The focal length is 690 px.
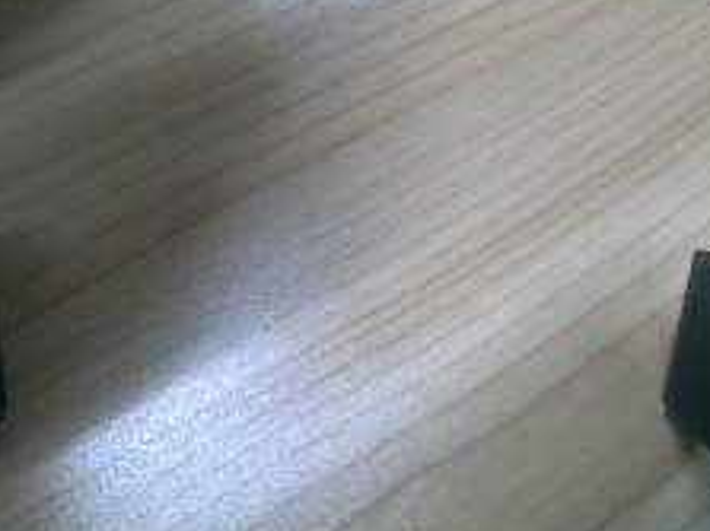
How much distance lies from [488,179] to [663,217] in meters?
0.03

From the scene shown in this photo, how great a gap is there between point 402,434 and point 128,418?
3.9 centimetres

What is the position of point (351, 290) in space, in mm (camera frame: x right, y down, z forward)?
(-1, 4, 109)

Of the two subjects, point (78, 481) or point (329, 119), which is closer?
point (78, 481)

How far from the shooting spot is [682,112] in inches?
5.14

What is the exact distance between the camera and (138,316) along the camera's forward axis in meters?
0.10

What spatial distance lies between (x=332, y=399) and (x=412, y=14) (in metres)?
0.07

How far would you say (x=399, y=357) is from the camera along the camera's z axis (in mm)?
106

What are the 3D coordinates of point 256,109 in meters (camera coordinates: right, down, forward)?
(-0.018, -0.028, 0.120)

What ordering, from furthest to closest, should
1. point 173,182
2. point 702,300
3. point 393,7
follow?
point 393,7 > point 173,182 > point 702,300

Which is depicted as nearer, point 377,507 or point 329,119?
point 377,507

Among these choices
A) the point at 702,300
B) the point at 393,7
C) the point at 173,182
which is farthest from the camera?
the point at 393,7

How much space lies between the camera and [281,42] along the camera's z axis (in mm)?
126

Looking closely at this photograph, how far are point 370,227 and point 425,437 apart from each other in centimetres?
3.4

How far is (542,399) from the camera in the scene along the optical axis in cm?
10.6

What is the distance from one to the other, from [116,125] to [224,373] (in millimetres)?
48

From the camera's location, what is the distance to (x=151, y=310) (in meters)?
0.10

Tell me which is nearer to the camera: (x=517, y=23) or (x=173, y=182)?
(x=173, y=182)

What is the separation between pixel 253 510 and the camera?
9.5 centimetres

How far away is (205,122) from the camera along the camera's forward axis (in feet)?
0.39

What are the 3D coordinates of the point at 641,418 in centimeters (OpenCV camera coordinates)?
(4.1, 2.2, 10.7)

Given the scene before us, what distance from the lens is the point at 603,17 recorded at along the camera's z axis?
5.43 inches

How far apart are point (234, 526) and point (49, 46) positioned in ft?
0.29
